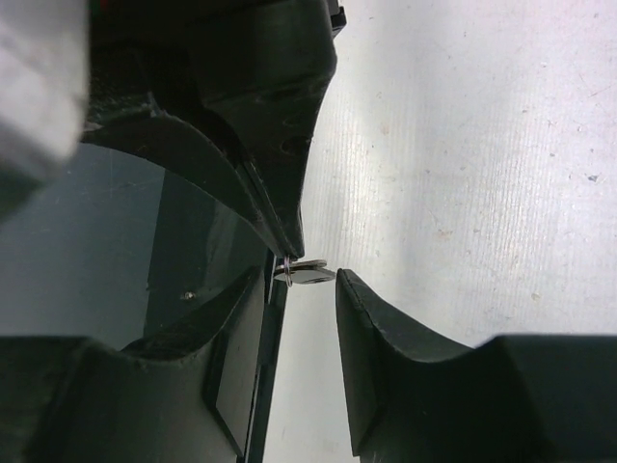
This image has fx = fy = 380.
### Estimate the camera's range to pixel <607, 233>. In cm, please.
26.2 centimeters

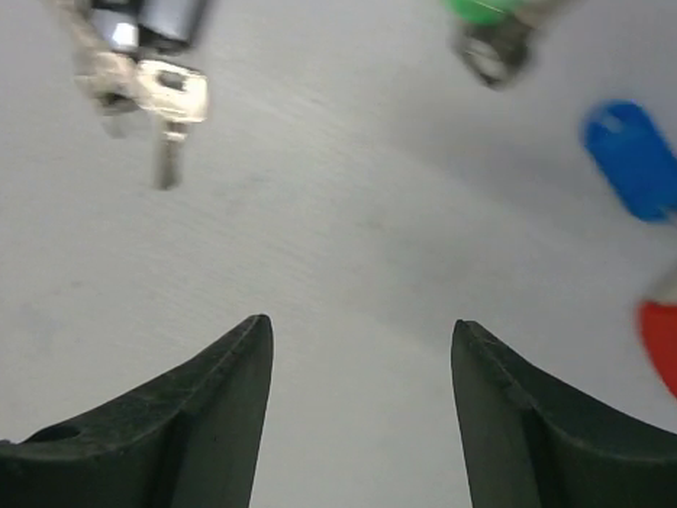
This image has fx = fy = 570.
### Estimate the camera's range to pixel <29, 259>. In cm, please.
27.9 centimeters

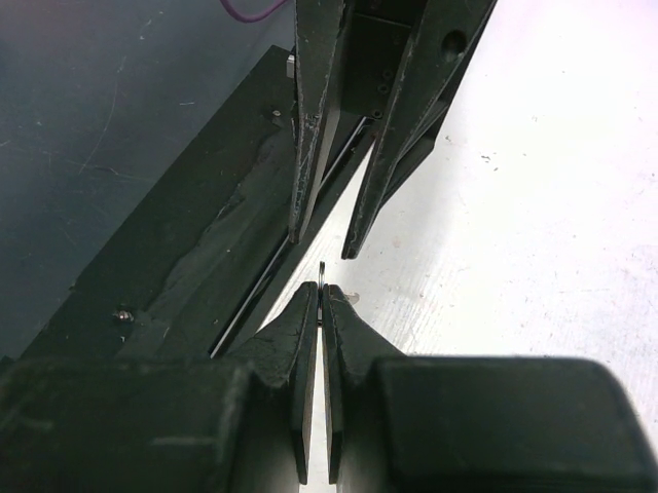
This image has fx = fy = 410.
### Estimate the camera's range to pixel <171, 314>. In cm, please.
33.4 centimeters

